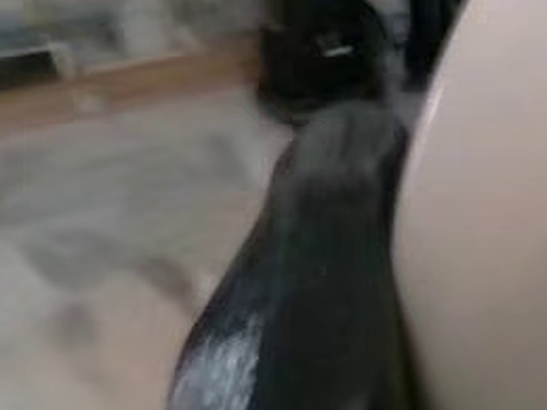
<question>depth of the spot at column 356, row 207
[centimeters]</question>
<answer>6.6 cm</answer>
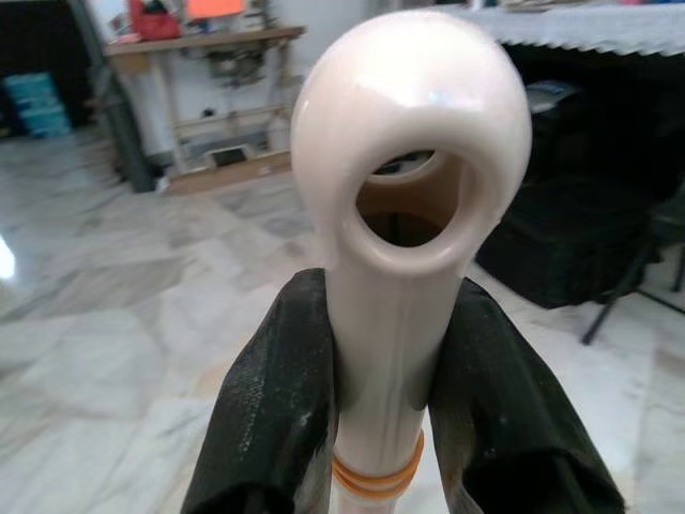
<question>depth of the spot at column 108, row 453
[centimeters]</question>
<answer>95.7 cm</answer>
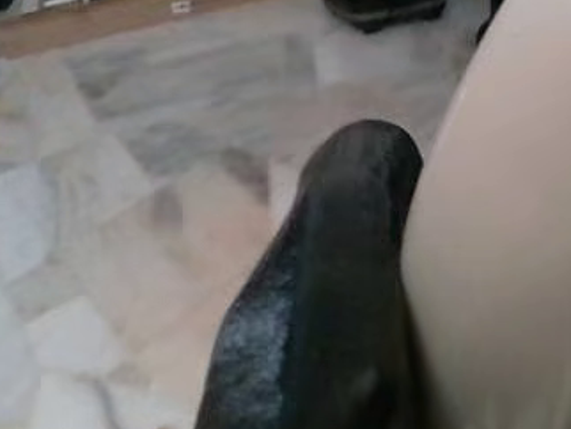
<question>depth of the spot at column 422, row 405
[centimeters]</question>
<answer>6.8 cm</answer>
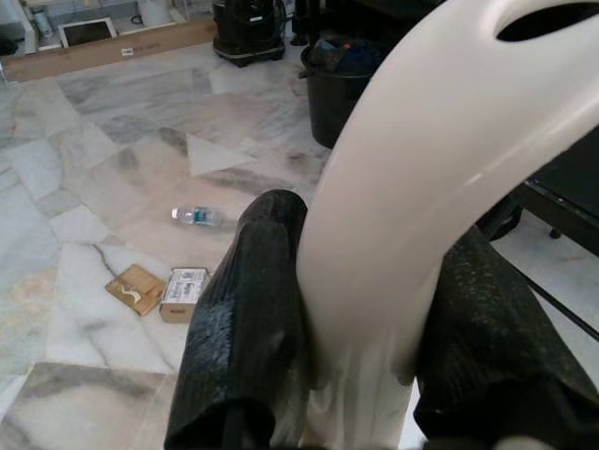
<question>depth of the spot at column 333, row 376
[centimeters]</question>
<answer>7.0 cm</answer>
